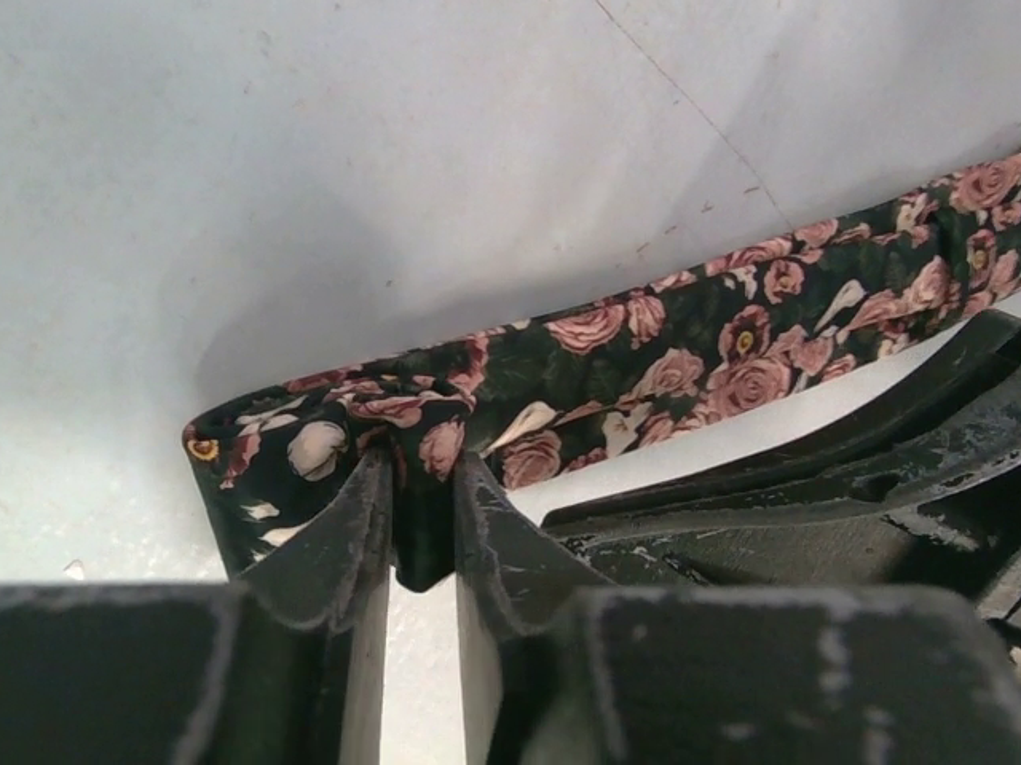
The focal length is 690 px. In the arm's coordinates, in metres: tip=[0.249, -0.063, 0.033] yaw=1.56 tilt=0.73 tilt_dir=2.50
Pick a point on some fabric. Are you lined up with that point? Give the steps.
Fabric: at (565, 389)
Where the gripper would land if lowered vertically: (374, 424)
Gap right in the picture ≈ 0.048 m
Gap up in the picture ≈ 0.006 m
Picture right, in the arm's axes = (cos(yaw), sin(yaw)) = (cos(1.56), sin(1.56)) = (0.011, 1.000)
Picture up, in the arm's axes = (-sin(yaw), cos(yaw)) = (-1.000, 0.011)
Move = gap right · picture right + gap up · picture up = 0.048 · (0.011, 1.000) + 0.006 · (-1.000, 0.011) = (-0.005, 0.048) m
New position = tip + move = (0.249, -0.063) + (-0.005, 0.048) = (0.244, -0.015) m
Length of the move = √((-0.005)² + 0.048²) = 0.048 m
Lined up (within 0.02 m)? 0.048 ≥ 0.02, so no
